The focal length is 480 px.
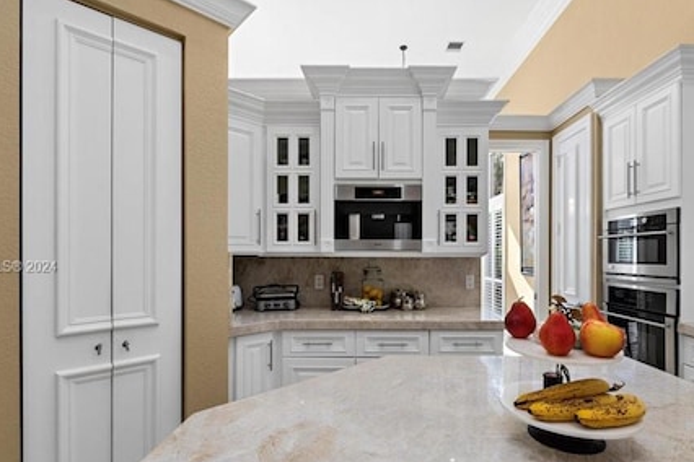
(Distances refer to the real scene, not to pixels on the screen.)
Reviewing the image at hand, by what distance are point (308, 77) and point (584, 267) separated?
2446 mm

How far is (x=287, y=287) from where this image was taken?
146 inches

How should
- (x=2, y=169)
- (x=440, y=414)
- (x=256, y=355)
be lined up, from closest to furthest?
1. (x=440, y=414)
2. (x=2, y=169)
3. (x=256, y=355)

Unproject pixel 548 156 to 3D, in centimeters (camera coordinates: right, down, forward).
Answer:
(180, -65, 426)

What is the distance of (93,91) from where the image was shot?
2132 mm

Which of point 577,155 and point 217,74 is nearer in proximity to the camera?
point 217,74

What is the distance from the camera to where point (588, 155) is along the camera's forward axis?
347 cm

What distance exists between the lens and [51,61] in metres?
2.02

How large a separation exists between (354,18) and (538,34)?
181cm

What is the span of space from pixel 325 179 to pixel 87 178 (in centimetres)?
174

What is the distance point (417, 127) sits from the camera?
3.54 metres

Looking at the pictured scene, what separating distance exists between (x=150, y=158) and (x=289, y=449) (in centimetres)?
175

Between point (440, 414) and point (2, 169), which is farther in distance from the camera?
point (2, 169)

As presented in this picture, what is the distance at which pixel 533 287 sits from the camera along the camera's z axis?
4617mm

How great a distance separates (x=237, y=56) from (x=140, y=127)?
12.1 feet

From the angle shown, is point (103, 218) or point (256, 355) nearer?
point (103, 218)

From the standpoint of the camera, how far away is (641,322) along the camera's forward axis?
2.73 metres

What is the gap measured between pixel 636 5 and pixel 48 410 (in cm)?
413

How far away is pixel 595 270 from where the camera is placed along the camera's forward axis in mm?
3356

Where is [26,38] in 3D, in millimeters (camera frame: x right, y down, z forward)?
(-1216, -729, 1971)

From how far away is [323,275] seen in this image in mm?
3986

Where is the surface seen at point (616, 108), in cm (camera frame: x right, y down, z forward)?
(179, -81, 316)

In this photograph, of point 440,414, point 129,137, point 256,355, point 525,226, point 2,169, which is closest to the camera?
point 440,414
